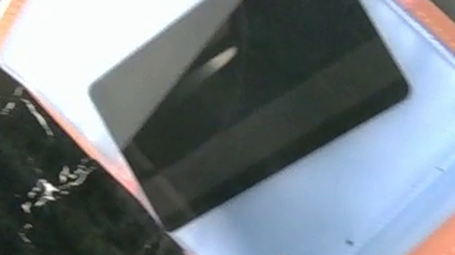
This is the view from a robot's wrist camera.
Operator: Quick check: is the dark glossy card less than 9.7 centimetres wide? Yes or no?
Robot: yes
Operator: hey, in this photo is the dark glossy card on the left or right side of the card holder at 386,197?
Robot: left
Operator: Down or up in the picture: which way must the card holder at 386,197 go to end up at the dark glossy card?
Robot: up
